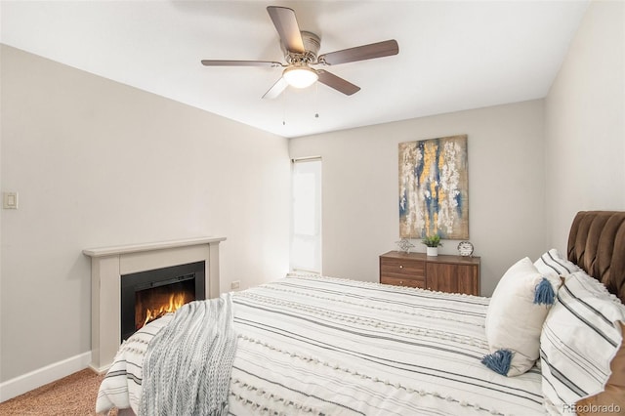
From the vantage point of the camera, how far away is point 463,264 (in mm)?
3215

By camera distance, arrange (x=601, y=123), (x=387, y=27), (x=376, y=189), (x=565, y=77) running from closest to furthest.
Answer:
(x=601, y=123) → (x=387, y=27) → (x=565, y=77) → (x=376, y=189)

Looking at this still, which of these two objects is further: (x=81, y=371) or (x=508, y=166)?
(x=508, y=166)

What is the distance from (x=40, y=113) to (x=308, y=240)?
3.58 meters

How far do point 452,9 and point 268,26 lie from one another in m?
1.16

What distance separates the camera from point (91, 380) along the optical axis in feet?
7.75

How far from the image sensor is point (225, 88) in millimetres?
2947

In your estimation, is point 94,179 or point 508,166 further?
point 508,166

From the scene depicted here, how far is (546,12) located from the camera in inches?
71.4

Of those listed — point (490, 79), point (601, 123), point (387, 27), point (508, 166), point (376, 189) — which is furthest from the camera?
point (376, 189)

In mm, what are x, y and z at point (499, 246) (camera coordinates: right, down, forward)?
(2198, 453, 3482)

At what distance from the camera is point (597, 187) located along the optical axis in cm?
169

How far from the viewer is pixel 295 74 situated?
203 centimetres

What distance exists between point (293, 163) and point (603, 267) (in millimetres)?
4284

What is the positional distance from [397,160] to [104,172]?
3.40m

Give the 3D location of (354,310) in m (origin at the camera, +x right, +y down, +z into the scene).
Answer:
(0.27, 0.67, 1.94)

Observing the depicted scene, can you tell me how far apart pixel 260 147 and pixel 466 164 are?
111 inches

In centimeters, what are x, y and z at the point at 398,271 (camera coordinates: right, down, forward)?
(104, 77, 355)

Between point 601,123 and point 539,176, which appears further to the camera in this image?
point 539,176

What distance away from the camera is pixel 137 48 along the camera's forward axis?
7.28 feet

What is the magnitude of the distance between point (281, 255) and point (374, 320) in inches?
128

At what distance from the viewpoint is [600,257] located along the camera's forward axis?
125 centimetres

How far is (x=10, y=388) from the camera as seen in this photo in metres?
2.14
